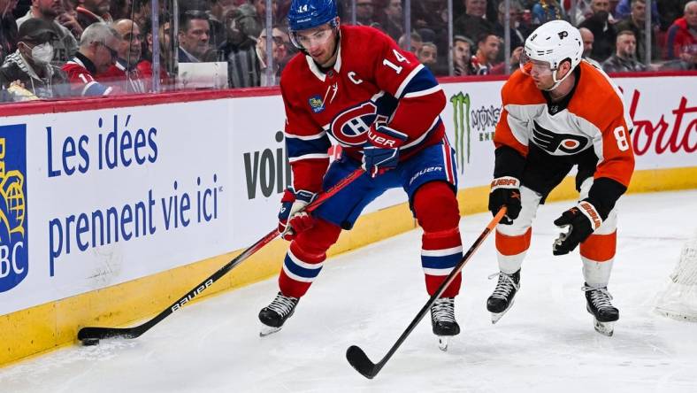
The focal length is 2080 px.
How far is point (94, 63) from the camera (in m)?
8.866
